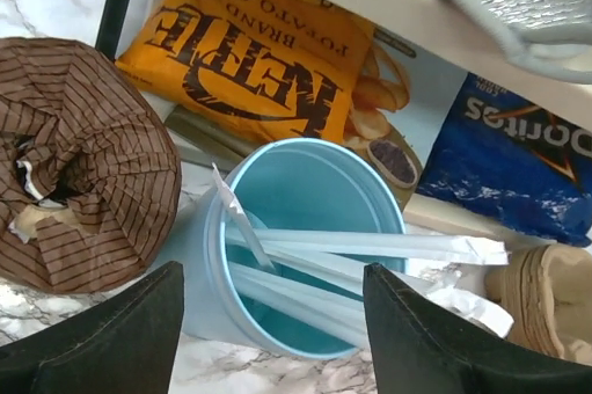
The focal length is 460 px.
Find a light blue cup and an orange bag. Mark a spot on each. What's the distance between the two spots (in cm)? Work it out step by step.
Light blue cup: at (298, 183), depth ≈ 26.9 cm
Orange bag: at (257, 55), depth ≈ 31.1 cm
Offset in the image plane ≈ 9.5 cm
Depth offset = 31.1 − 26.9 = 4.2 cm
Distance = √(offset in the image plane² + depth offset²) = √(9.5² + 4.2²) = 10.4 cm
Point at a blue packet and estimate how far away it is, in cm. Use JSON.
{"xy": [512, 162], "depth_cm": 42.8}
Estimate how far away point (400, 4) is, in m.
0.165
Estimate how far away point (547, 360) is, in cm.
7.1
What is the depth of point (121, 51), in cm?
30.9
